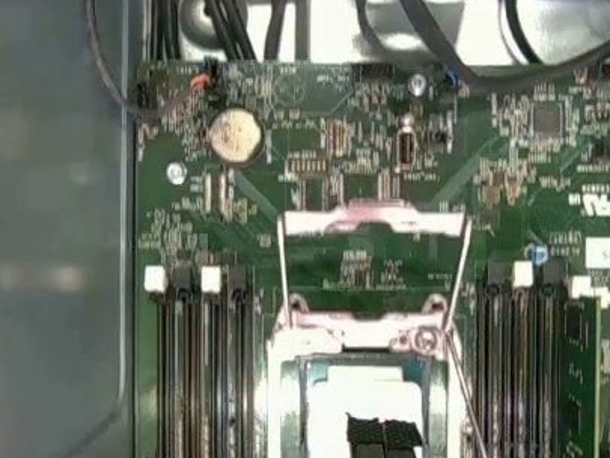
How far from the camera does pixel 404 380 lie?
0.755ft

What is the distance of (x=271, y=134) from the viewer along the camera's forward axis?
238 mm

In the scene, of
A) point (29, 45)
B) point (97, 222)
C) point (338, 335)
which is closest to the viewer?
point (29, 45)

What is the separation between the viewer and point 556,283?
0.218m

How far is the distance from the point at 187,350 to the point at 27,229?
0.296 feet

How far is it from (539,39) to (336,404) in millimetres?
172

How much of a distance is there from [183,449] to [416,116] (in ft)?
0.527

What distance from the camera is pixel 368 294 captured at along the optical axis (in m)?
0.237

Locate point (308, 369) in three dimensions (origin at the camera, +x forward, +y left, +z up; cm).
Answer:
(23.3, -0.2, -5.4)

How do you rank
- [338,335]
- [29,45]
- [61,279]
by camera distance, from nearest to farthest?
[29,45]
[61,279]
[338,335]

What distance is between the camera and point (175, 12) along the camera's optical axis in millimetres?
255

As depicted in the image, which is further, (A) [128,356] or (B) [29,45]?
(A) [128,356]

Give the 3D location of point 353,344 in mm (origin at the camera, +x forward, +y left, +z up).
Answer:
(231, -19, -44)

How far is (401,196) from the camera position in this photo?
23.4 centimetres

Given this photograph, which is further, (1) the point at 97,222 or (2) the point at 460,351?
(2) the point at 460,351

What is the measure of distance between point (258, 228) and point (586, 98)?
14.2 cm

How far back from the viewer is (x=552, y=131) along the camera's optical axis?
0.762 ft

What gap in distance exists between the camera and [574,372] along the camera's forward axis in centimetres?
21.6

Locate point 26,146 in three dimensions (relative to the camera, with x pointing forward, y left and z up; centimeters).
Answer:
(16.4, 7.4, 2.2)

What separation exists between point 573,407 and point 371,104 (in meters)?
0.139

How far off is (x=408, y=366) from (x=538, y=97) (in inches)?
4.69

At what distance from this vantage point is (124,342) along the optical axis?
235 millimetres

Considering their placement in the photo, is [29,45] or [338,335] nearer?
[29,45]
